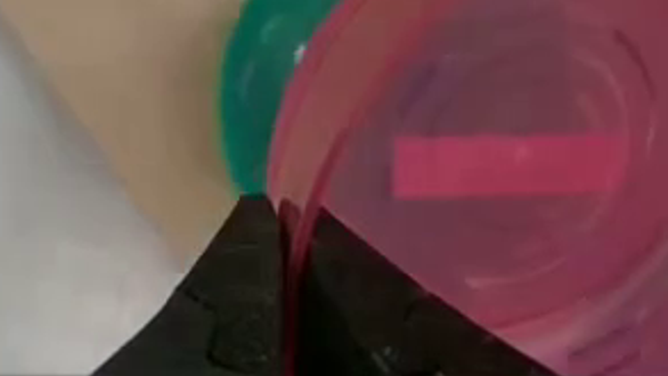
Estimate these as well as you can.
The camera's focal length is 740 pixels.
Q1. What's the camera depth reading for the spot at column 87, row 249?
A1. Estimated at 291 mm.

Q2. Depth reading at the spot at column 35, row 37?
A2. Roughly 243 mm.

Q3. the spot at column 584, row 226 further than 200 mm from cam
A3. Nope.

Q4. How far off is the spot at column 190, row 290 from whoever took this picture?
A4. Roughly 75 mm from the viewpoint.

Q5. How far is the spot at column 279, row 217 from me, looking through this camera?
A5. 99 mm.

